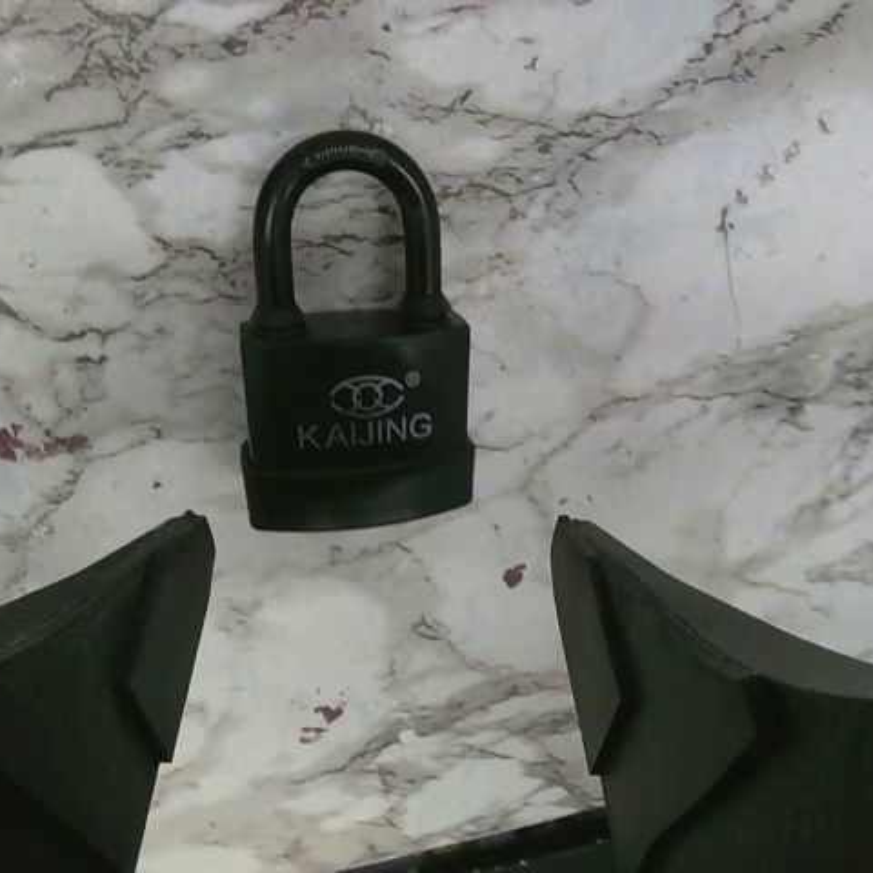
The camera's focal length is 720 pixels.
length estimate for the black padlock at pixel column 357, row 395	8.8 cm
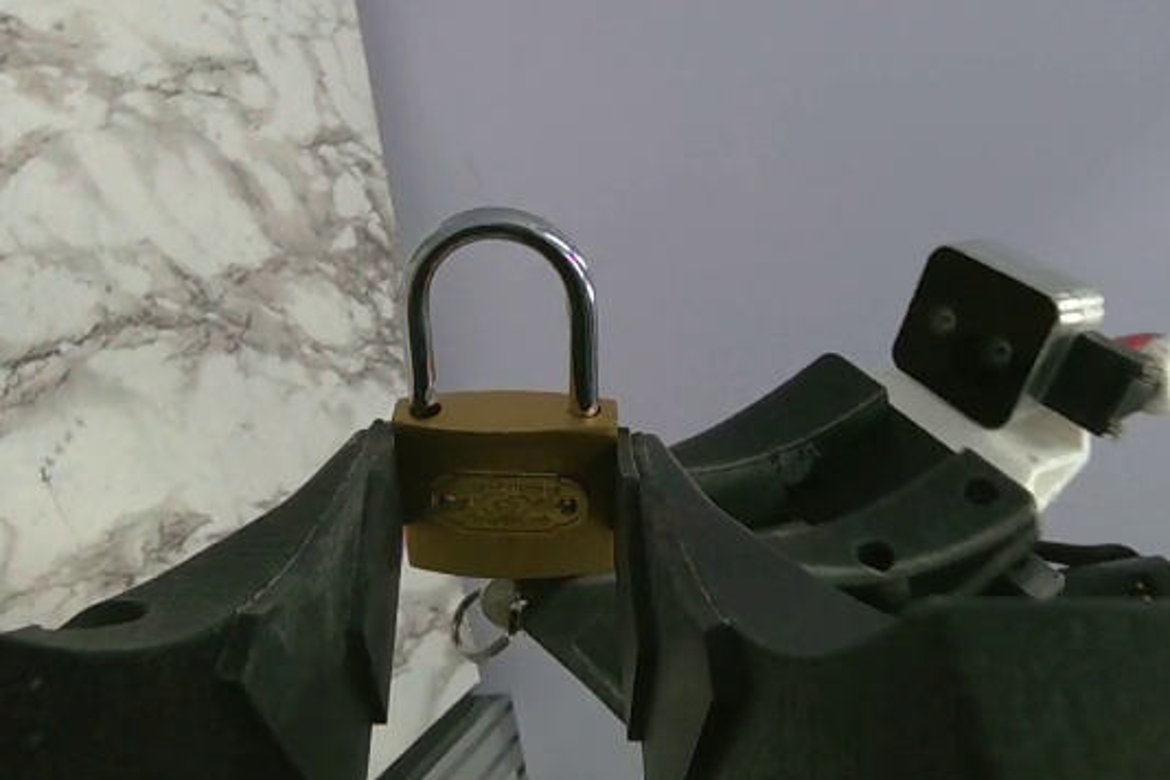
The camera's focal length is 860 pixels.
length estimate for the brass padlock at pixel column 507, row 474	6.1 cm
